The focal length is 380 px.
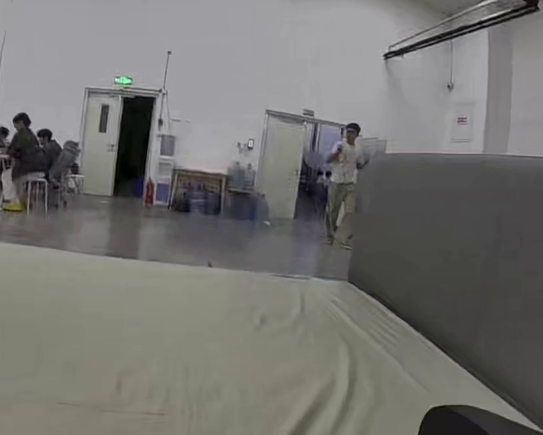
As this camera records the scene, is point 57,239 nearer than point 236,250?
Yes

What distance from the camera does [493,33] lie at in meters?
6.954

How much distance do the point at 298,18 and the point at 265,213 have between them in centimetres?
416.7

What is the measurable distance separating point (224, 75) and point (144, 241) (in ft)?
14.283

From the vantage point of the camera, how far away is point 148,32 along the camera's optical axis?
658.2 centimetres

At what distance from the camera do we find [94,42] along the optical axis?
6.334 m

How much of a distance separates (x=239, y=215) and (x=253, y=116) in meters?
2.082

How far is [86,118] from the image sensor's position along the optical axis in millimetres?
6559

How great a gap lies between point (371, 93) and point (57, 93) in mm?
6540

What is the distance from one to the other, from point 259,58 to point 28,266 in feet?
23.260

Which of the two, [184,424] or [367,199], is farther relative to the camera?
[367,199]

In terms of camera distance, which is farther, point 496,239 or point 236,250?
point 236,250

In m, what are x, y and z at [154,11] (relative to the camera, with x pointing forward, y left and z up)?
(6.539, 2.158, 4.131)

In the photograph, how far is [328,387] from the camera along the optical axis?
26.08 inches

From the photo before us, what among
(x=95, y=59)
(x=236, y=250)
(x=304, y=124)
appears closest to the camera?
(x=236, y=250)

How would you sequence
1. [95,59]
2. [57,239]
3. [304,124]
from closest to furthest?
[57,239] → [95,59] → [304,124]

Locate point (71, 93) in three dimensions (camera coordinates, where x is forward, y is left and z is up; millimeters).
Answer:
(6380, 3794, 2494)

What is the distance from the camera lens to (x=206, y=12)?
680.1 cm

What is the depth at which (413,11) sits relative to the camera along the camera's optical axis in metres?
7.834

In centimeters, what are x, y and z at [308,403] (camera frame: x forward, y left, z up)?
(59.9, -7.2, -31.6)

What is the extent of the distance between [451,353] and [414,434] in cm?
38.3

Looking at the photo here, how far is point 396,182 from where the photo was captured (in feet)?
3.996

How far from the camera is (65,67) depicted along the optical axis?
625.8 centimetres
